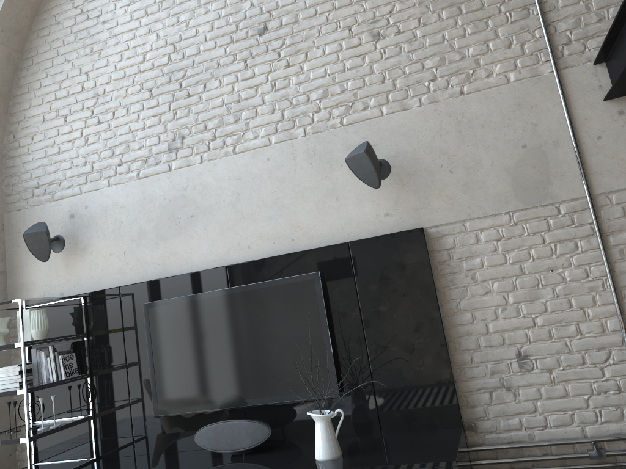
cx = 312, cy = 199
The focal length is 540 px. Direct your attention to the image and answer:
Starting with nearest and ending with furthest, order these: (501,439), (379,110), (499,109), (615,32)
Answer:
(615,32), (501,439), (499,109), (379,110)

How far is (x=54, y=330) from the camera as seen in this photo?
4.08 metres

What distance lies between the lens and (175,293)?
3.80m

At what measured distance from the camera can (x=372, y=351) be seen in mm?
3317

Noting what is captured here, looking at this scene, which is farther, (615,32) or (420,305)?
(420,305)

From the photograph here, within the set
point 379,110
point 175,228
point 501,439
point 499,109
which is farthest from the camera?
point 175,228

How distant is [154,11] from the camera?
4.30 m

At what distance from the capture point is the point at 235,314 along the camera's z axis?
3563mm

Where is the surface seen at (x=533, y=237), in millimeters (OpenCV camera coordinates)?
(1306, 225, 3206)

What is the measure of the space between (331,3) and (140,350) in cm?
280

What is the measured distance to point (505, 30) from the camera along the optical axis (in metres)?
3.42

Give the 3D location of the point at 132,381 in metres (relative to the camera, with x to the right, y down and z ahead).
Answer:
(-1.27, 1.28, 3.81)

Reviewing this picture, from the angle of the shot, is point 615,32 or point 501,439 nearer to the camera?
point 615,32

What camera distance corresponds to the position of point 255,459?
3.13 meters

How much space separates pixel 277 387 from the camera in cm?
341

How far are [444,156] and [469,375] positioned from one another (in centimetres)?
134

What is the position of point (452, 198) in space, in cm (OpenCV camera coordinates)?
(87, -1, 338)

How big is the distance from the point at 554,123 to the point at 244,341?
7.74 ft

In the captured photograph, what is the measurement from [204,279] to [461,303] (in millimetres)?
1718

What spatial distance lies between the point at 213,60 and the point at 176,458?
2773 millimetres

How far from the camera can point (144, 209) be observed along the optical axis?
13.4 ft

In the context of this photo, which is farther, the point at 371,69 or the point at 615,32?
the point at 371,69

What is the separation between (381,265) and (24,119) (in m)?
3.30
